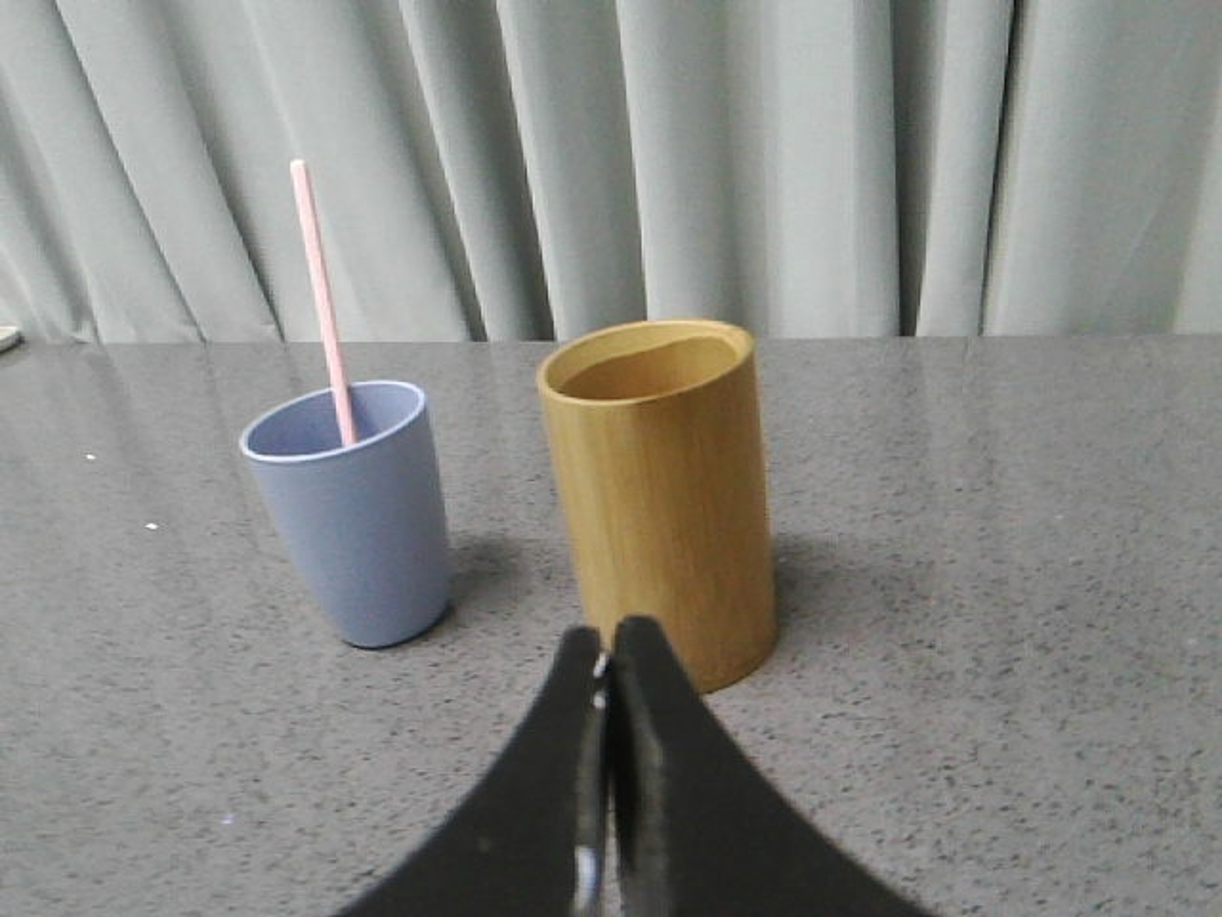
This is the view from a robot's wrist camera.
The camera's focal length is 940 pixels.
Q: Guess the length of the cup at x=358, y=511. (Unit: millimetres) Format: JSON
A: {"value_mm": 120}
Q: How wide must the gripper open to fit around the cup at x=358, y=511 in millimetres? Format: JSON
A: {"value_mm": 69}
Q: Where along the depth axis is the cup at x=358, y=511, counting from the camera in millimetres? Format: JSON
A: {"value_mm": 382}
